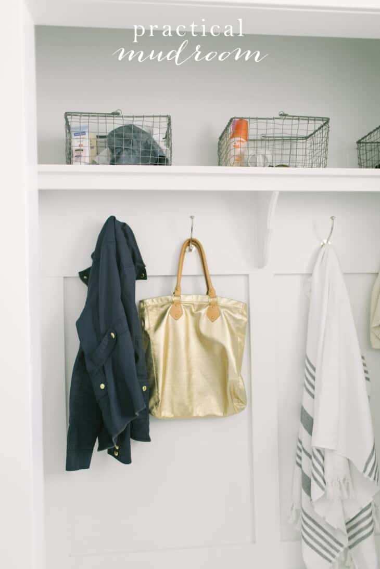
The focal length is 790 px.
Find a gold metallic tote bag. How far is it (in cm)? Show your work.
Location: (194, 351)
Edges: (187, 240), (198, 415)
Span in pixels = √((198 − 187)² + (415 − 240)²) = 175 px
Real span ≈ 59.8 cm
Depth = focal length × real span / span in pixels = 790 × 59.8 / 175 = 270.0 cm
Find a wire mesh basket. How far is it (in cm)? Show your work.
Location: (275, 142)
Edges: (218, 143), (328, 140)
Span in pixels = √((328 − 218)² + (143 − 140)²) = 110 px
Real span ≈ 36.3 cm
Depth = focal length × real span / span in pixels = 790 × 36.3 / 110 = 260.7 cm
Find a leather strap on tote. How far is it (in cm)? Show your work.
Location: (210, 288)
Edges: (192, 238), (211, 321)
Span in pixels = √((211 − 192)² + (321 − 238)²) = 85 px
Real span ≈ 29.0 cm
Depth = focal length × real span / span in pixels = 790 × 29.0 / 85 = 269.5 cm
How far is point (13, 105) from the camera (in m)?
2.095
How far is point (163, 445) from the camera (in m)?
2.714
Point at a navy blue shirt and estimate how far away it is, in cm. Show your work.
Location: (109, 354)
Edges: (88, 467), (117, 221)
Span in pixels = √((117 − 88)² + (467 − 221)²) = 248 px
Real span ≈ 79.8 cm
Depth = focal length × real span / span in pixels = 790 × 79.8 / 248 = 254.2 cm
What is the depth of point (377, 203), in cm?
282.3
